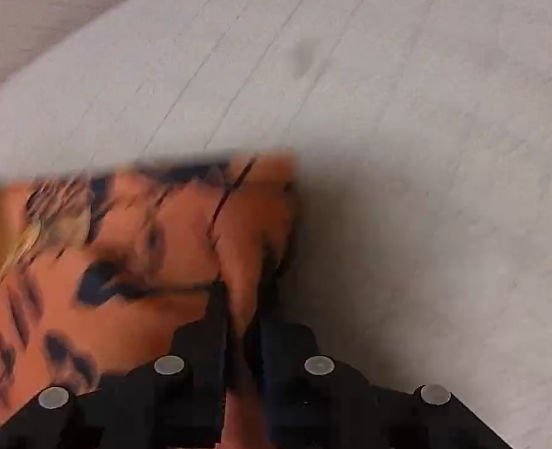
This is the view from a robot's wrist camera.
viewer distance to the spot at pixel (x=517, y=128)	12.1 cm
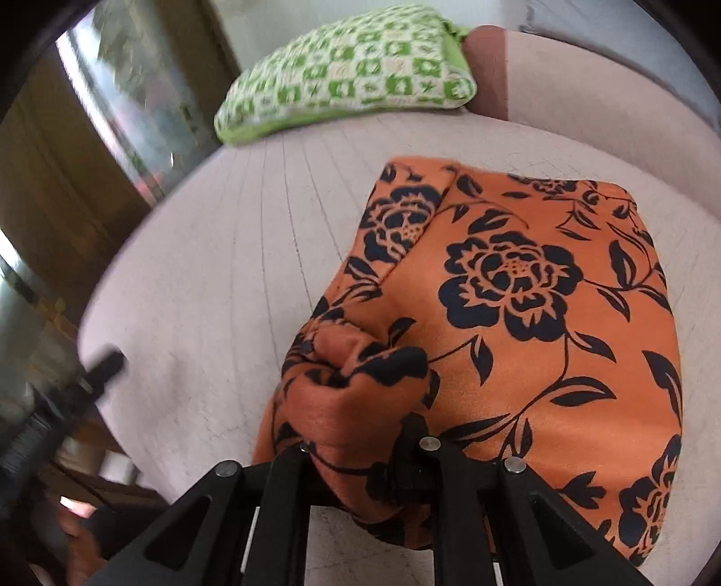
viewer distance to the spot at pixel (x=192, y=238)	30.4 cm
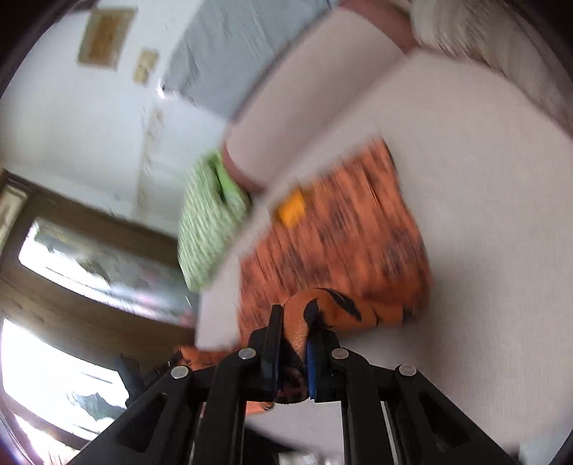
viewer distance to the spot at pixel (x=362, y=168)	31.7 cm
